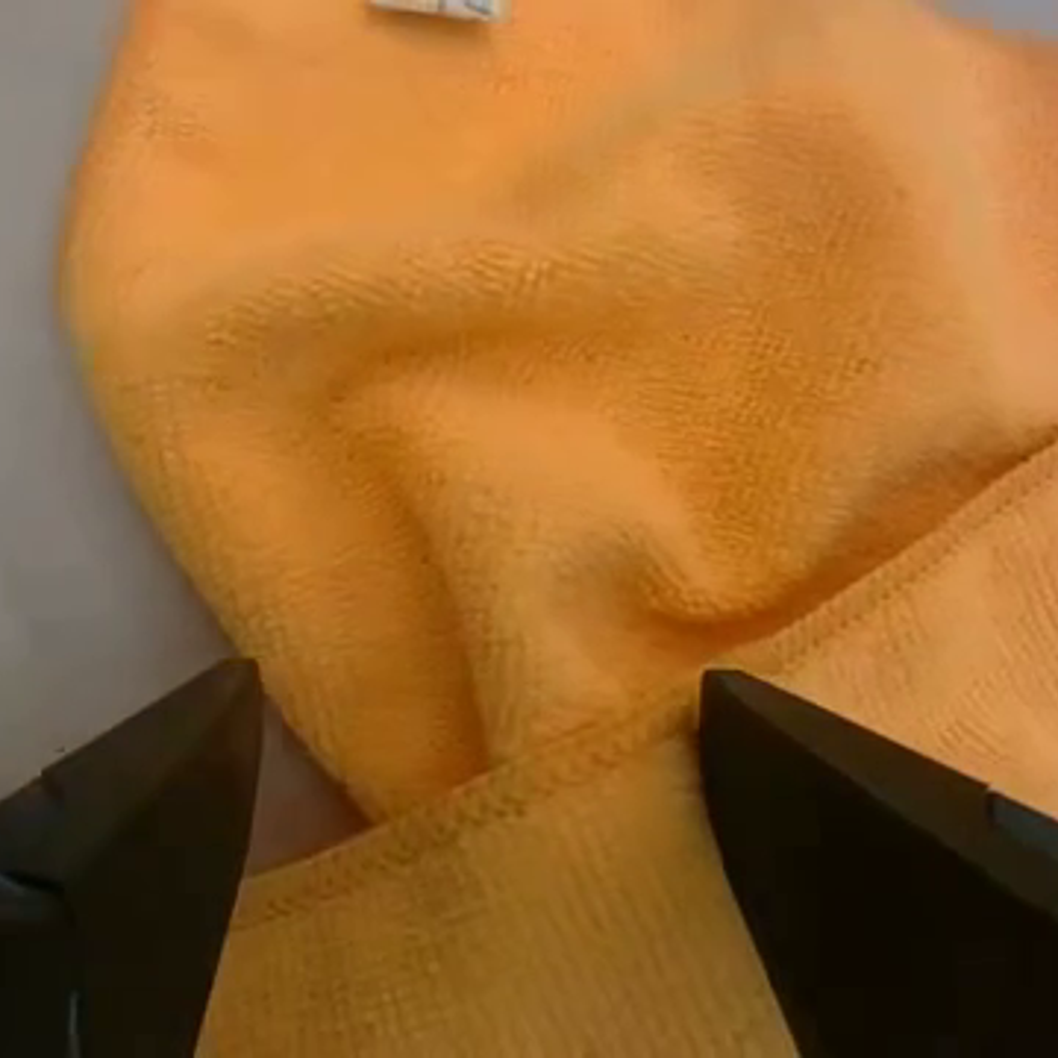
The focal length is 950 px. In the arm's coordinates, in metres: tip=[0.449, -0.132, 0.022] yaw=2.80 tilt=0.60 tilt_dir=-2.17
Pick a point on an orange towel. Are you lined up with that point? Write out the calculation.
Orange towel: pixel (454, 706)
Spot straight below the gripper: (470, 697)
Offset right in the image ~ -0.001 m
Offset up in the image ~ -0.001 m
Image right, in the arm's axes = (cos(yaw), sin(yaw)) = (cos(2.80), sin(2.80)) = (-0.942, 0.335)
Image up, in the arm's axes = (-sin(yaw), cos(yaw)) = (-0.335, -0.942)
Move = offset right * image right + offset up * image up = -0.001 * (-0.942, 0.335) + (-0.001) * (-0.335, -0.942) = (0.001, 0.001) m
New position = tip + move = (0.449, -0.132) + (0.001, 0.001) = (0.450, -0.131) m
Length of the move = sqrt(0.001**2 + 0.001**2) = 0.001 m
Lined up (within 0.02 m)? 0.001 < 0.02, so yes
